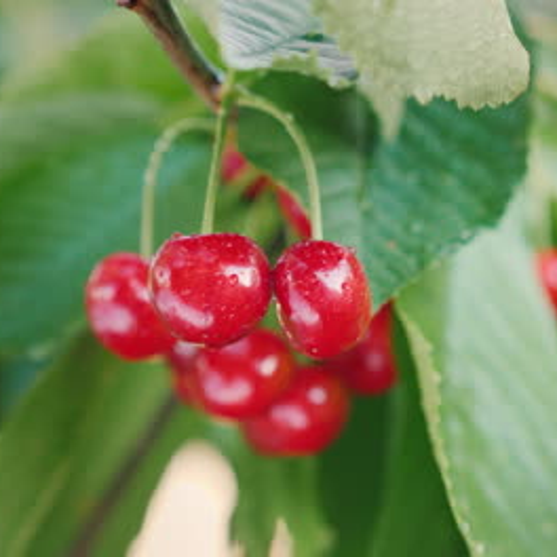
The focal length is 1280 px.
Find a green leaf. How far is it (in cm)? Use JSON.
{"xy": [397, 174], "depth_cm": 24.4}
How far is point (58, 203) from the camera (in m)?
0.30
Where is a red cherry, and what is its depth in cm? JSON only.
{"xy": [209, 287], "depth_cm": 20.7}
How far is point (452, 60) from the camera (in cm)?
19.4
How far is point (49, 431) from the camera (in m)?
0.29
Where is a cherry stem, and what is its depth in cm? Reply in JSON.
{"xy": [216, 157], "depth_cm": 21.4}
